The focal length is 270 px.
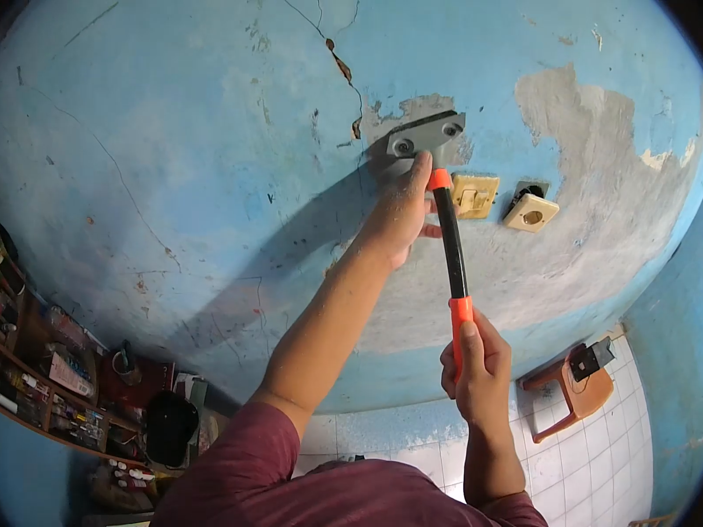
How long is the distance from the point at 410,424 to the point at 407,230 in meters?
1.50

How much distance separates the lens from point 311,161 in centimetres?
31.0

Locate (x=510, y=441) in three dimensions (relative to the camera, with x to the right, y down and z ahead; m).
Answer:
(0.195, 0.210, 0.230)

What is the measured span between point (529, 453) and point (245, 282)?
6.310ft

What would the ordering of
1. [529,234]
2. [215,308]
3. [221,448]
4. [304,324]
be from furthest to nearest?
[215,308] → [529,234] → [304,324] → [221,448]

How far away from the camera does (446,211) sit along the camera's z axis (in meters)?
0.27

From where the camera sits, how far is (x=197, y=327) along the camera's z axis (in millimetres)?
574

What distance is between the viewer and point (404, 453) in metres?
1.22

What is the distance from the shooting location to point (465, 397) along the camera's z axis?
0.23 meters

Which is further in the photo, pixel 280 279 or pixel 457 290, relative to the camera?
pixel 280 279

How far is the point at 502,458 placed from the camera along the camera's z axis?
0.23m

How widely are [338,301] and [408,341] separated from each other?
465 millimetres

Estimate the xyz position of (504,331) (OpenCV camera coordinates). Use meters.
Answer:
(0.492, 0.213, 0.748)

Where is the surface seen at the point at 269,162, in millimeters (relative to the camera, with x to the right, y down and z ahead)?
(-99, -124, 304)

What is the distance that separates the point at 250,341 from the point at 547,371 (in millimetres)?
1907

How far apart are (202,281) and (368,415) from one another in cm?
131.8

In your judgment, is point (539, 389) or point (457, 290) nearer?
point (457, 290)

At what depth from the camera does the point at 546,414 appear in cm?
131.4

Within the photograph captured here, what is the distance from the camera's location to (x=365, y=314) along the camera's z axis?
1.019 ft

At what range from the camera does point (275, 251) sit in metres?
0.42

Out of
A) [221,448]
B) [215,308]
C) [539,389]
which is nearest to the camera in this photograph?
[221,448]

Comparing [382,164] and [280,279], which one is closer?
[382,164]

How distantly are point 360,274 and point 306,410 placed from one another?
20.0 cm
